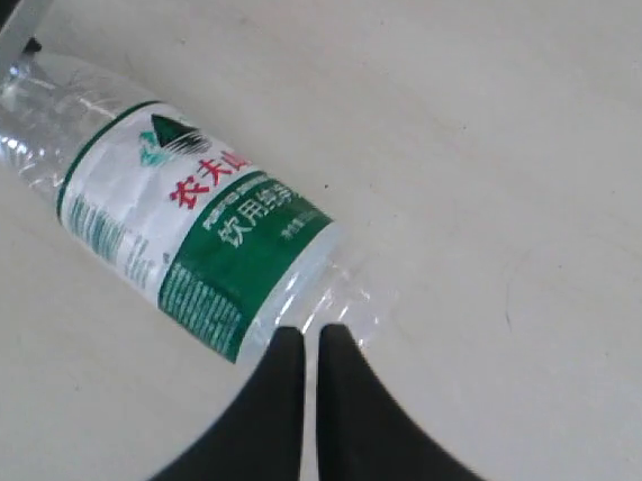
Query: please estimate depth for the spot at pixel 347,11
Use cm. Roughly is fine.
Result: 26 centimeters
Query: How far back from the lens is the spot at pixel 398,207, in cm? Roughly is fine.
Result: 25 centimeters
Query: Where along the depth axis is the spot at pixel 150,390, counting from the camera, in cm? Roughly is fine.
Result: 26 centimeters
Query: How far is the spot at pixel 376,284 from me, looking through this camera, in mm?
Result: 252 millimeters
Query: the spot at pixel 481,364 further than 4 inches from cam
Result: Yes
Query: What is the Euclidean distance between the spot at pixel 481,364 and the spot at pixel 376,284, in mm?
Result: 56 millimeters
